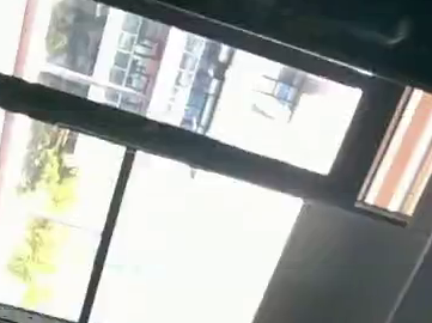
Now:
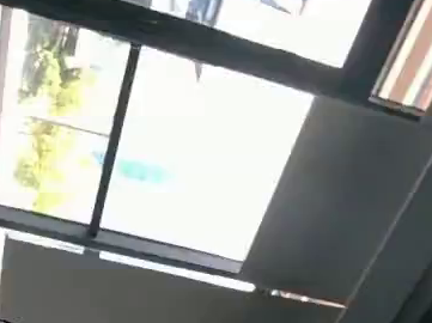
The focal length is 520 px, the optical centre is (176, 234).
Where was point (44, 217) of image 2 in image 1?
[32, 314]
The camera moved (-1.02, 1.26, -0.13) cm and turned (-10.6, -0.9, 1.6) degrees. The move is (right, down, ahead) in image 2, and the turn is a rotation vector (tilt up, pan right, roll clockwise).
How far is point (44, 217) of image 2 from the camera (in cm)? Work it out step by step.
Match in image 1: (32, 314)
Lens distortion: small
Corrected for the turn = (32, 314) rotated by (10.6, 0.9, -1.6) degrees = (43, 221)
Parallax in y = 221 - 217 = 4 px, too small to triangulate
Depth by eye: about 395.1 cm
